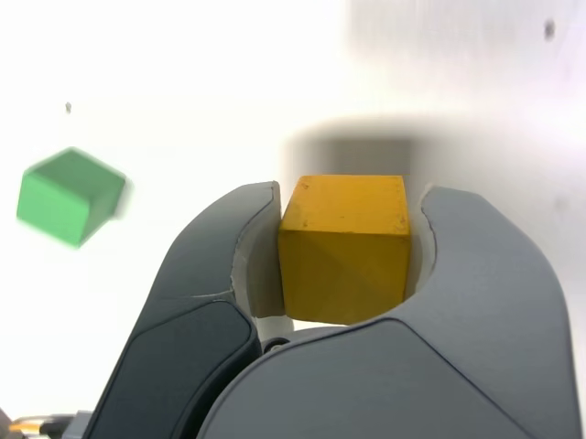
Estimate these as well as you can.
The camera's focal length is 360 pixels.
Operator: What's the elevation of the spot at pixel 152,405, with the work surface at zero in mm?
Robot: Its height is 171 millimetres.
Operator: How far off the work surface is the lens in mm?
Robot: It's 202 millimetres up.
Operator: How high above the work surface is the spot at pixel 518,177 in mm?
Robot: It's 0 millimetres up.
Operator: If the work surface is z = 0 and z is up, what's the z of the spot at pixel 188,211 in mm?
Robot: Its height is 0 millimetres.
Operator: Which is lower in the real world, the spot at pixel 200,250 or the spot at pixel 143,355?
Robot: It's the spot at pixel 200,250.
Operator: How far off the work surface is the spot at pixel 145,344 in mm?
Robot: It's 160 millimetres up.
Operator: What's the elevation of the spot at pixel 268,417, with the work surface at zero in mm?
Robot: Its height is 173 millimetres.
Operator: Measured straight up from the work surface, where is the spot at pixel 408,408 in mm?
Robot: Its height is 171 millimetres.
